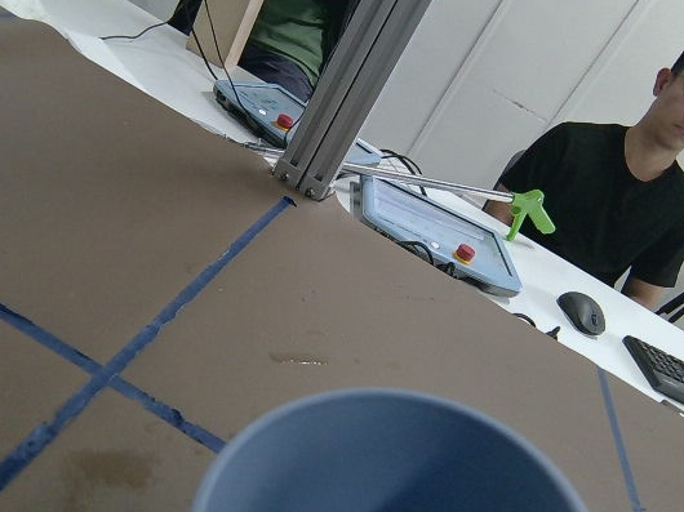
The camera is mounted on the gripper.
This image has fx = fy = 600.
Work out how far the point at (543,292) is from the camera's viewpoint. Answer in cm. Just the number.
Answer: 112.3
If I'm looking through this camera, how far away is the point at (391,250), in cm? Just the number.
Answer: 67.4
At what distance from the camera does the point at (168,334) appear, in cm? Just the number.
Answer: 38.8
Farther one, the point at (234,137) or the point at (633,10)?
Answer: point at (633,10)
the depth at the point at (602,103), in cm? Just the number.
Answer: 236.0
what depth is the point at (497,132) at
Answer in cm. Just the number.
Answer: 248.0
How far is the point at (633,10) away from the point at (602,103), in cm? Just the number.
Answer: 34.0
